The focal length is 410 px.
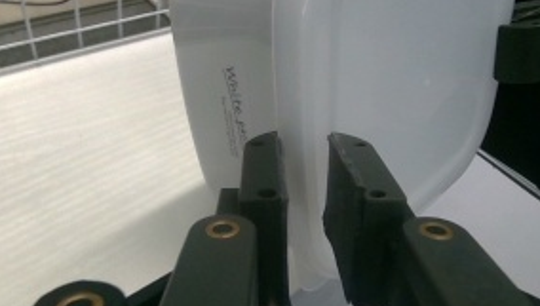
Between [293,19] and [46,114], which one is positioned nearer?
[293,19]

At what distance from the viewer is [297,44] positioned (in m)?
0.11

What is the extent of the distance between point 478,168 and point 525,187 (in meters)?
0.07

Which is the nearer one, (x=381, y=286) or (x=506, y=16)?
(x=381, y=286)

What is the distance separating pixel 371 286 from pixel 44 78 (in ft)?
1.68

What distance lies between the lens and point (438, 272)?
61mm

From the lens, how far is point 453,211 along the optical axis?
49.8cm

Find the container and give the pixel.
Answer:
(369, 56)

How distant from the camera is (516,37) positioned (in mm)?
163

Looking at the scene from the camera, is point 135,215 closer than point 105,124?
Yes

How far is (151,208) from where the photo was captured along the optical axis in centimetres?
40.0

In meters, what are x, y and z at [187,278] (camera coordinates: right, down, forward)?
(-0.012, 0.019, 0.062)

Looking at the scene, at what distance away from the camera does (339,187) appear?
0.317 feet

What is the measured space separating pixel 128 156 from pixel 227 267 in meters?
0.40

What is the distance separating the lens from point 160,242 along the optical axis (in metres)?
0.38

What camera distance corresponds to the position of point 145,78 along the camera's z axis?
0.53 m

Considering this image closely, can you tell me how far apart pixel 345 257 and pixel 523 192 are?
568mm

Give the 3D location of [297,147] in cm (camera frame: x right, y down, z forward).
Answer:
(0.8, -0.2, 12.7)
